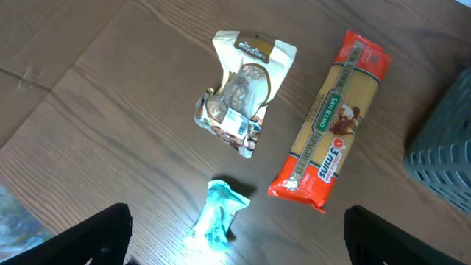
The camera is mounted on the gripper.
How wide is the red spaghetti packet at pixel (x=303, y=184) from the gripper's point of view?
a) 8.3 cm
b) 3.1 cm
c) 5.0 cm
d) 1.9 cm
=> a
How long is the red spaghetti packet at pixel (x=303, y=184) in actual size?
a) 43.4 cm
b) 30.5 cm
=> b
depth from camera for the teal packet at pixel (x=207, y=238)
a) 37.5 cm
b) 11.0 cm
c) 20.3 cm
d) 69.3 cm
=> a
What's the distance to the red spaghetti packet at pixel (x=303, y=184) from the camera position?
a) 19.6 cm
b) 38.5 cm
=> b
